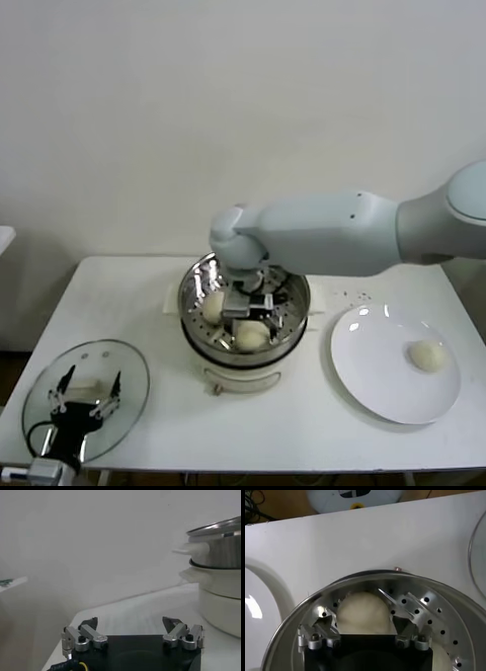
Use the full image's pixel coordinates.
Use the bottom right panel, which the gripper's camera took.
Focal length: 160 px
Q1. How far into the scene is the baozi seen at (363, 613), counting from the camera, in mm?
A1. 231 mm

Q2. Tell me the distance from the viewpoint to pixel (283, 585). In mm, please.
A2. 389 mm

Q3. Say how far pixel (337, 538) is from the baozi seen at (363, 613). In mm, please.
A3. 220 mm

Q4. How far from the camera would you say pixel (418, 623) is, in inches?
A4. 9.7 in

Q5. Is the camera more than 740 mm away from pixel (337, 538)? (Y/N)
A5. N

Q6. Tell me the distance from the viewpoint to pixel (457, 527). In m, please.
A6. 0.381 m

